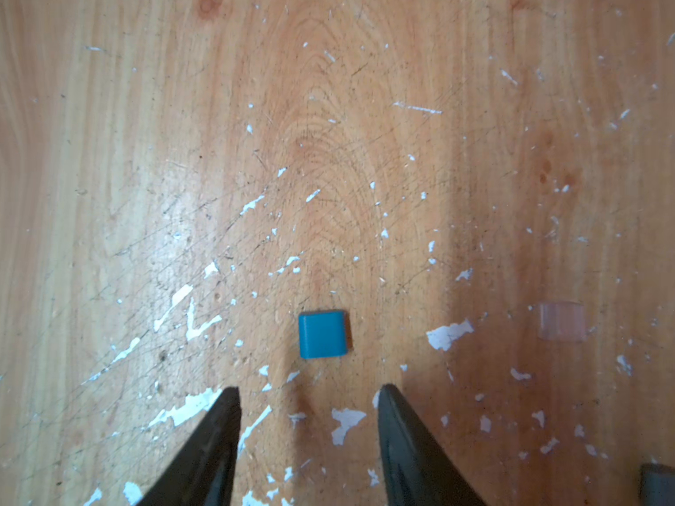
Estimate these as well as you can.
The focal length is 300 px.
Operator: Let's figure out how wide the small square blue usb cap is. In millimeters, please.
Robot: ~21 millimetres
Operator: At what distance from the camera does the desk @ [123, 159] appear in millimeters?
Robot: ~133 millimetres
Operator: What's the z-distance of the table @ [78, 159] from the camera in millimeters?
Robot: ~134 millimetres
